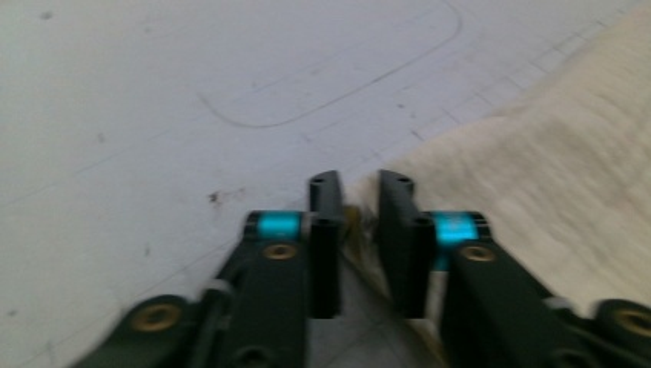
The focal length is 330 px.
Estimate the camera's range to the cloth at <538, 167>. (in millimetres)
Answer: 112 millimetres.
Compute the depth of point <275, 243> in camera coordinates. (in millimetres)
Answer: 70 millimetres.
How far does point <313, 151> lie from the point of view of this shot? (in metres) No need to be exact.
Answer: 0.13 metres.
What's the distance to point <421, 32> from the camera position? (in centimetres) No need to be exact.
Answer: 17 centimetres.
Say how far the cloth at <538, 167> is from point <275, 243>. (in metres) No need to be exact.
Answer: 0.09 metres.
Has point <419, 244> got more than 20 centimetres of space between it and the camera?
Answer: Nope.
